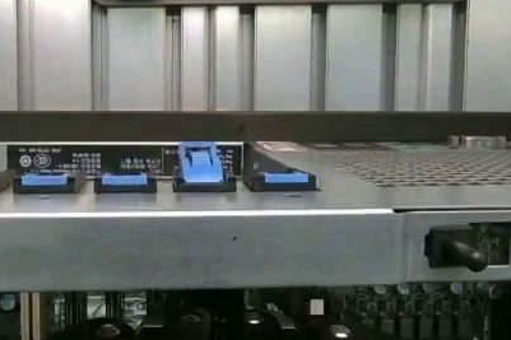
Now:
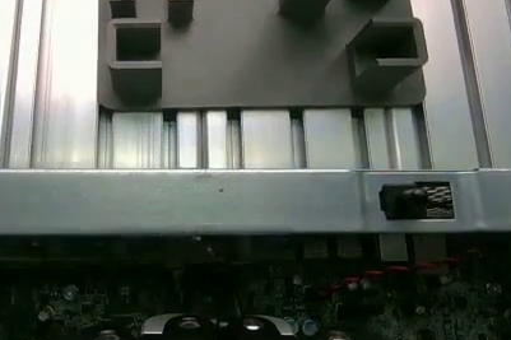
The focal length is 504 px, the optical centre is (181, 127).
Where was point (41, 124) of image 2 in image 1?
[26, 20]
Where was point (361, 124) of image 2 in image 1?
[392, 22]
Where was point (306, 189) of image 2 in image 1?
[337, 233]
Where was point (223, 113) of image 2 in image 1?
[235, 9]
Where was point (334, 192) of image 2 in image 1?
[371, 238]
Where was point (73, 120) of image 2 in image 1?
[62, 16]
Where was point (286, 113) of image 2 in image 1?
[307, 9]
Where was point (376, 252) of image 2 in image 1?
hidden
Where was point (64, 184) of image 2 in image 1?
[43, 231]
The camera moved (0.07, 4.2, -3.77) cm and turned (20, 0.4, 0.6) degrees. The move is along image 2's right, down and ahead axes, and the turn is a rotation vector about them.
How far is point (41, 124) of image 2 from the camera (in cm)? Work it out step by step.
Match in image 1: (26, 20)
Lens distortion: small
With the camera's turn undone = (26, 20) rotated by (-20, -0.4, -0.6) degrees = (24, 200)
Parallax in y = 200 − 124 = 76 px
Pixels from centre = 200 − 127 = 73 px
Depth = (focal length × move down − pixels from centre × move ahead) ÷ parallax = (504 × 4.2 − 73 × (-3.77)) ÷ 76 = (2116.8 − (-275.21)) ÷ 76 = 2392.01 ÷ 76 = 31.5 cm
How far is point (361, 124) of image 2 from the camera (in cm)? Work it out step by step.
Match in image 1: (392, 22)
Lens distortion: small
With the camera's turn undone = (392, 22) rotated by (-20, -0.4, -0.6) degrees = (385, 198)
Parallax in y = 198 − 124 = 74 px
Pixels from centre = 198 − 127 = 71 px
Depth = (focal length × move down − pixels from centre × move ahead) ÷ parallax = (504 × 4.2 − 71 × (-3.77)) ÷ 74 = (2116.8 − (-267.67)) ÷ 74 = 2384.47 ÷ 74 = 32.2 cm
